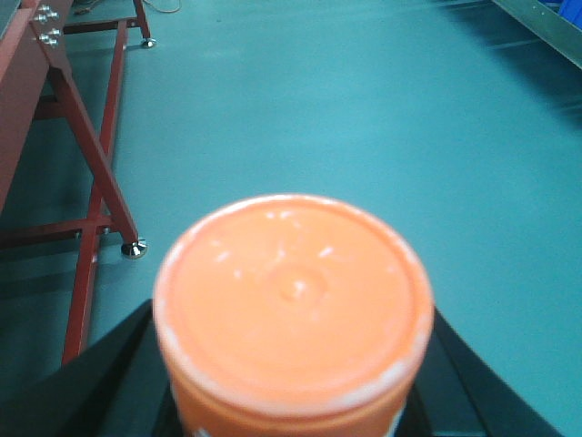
From the lens, the spot at (51, 273) is about 134.8 centimetres away.
Depth comparison of the spot at (56, 396) and the spot at (35, 294): the farther is the spot at (35, 294).
The blurred orange container at (293, 310) appears at a camera distance of 8.5 centimetres.
